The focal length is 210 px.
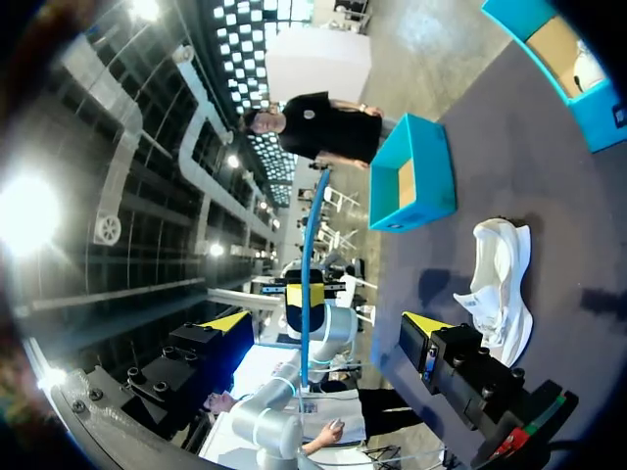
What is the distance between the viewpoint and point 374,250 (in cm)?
332.1

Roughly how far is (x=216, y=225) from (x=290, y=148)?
617.8 centimetres

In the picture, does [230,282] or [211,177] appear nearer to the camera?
[211,177]

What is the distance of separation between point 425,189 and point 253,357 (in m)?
2.159

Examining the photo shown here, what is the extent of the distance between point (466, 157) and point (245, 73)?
6644 mm

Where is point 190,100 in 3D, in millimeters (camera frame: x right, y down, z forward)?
(-3613, -3711, 3585)

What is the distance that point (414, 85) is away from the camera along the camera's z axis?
1985mm

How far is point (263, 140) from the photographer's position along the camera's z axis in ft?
21.325

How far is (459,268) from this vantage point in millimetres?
447

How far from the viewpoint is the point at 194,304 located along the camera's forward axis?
16.935ft

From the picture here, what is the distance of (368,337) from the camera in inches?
120.12

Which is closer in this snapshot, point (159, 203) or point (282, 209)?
point (159, 203)

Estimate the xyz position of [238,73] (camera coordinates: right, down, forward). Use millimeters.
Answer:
(-2634, -4953, 4189)

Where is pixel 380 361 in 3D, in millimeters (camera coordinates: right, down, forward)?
(250, 568, 826)

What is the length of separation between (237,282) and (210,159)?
15.126 ft

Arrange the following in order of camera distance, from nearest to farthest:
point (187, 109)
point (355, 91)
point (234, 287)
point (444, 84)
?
1. point (444, 84)
2. point (187, 109)
3. point (355, 91)
4. point (234, 287)

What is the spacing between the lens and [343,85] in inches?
178.32

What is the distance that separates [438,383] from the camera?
63 mm

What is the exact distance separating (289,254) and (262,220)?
171.5cm

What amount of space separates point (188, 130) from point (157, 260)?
11.533 feet

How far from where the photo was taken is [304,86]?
15.297 feet

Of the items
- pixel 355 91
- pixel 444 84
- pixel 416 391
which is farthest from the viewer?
pixel 355 91
